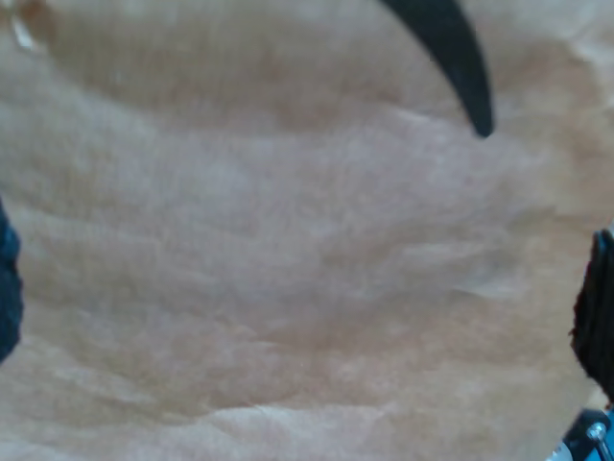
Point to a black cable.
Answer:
(446,59)

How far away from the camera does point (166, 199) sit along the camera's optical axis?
0.698 ft

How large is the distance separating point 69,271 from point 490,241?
168 mm

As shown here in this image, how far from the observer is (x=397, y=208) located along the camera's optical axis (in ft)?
0.758

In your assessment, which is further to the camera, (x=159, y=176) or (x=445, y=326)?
(x=445, y=326)

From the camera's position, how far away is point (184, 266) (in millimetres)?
226

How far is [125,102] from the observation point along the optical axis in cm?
19.5

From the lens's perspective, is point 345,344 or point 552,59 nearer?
point 552,59

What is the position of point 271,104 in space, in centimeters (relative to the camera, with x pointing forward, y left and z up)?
(20.3, 1.5, 4.3)

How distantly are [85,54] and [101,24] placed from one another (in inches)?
0.42

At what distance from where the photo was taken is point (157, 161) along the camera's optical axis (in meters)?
0.206

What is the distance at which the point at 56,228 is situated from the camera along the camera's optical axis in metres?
0.211

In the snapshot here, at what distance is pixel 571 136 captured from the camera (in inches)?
9.02

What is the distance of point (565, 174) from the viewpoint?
237 millimetres

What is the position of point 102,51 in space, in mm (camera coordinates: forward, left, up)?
(187, 67, 56)

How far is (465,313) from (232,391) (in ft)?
0.360

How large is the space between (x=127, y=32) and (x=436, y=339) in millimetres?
180
